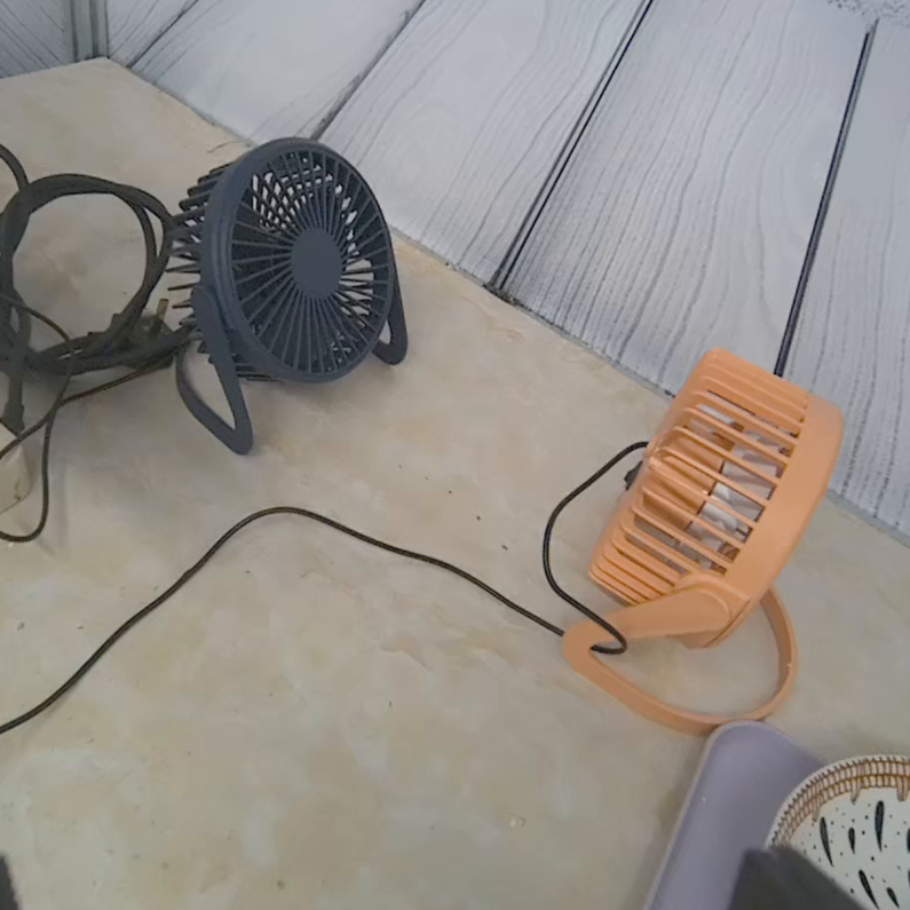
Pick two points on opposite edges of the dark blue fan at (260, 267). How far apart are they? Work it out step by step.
Actual span ≈ 12.1 cm
Edge pixels: (206, 175), (327, 380)
Apparent span = √((327 - 206)² + (380 - 175)²) = 238 px
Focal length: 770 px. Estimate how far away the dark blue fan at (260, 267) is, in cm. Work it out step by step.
Distance = focal length · actual span / apparent span = 770 · 12.1 / 238 = 39.1 cm
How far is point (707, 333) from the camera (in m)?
0.543
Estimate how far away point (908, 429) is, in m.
0.495
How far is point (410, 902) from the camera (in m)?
0.302
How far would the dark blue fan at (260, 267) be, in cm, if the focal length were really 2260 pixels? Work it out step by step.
Distance = focal length · actual span / apparent span = 2260 · 12.1 / 238 = 114.9 cm
